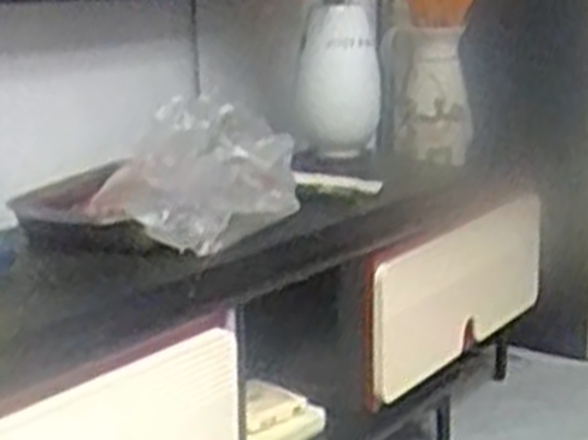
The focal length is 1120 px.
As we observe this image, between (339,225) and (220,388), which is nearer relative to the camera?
(220,388)

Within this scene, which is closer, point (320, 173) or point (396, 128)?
point (320, 173)

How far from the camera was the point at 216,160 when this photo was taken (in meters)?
1.320

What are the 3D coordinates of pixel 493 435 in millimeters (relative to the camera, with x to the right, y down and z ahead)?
(331, 357, 1839)

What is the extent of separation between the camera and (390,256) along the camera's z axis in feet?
4.999

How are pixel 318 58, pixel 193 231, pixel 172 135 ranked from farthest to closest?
pixel 318 58 > pixel 172 135 > pixel 193 231

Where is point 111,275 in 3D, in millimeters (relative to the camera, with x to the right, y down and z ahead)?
(-196, 59, 1220)

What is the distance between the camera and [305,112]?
5.430 ft

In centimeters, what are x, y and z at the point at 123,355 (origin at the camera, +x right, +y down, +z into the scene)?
(-17.9, 14.3, 119.9)

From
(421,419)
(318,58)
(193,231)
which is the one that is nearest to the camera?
(193,231)

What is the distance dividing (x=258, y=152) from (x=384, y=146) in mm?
753

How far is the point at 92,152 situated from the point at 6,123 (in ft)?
0.408

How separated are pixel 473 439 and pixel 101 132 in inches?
31.19

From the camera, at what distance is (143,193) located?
1.304 meters

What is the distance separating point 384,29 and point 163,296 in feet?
2.810

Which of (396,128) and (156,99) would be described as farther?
(396,128)

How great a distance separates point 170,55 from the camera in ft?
4.939

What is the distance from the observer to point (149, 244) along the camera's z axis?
4.081 ft

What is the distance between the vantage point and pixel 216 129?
4.691ft

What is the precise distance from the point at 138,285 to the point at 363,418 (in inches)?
24.58

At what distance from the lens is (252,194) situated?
1317 mm

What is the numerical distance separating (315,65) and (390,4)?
359 millimetres

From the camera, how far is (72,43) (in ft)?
5.055
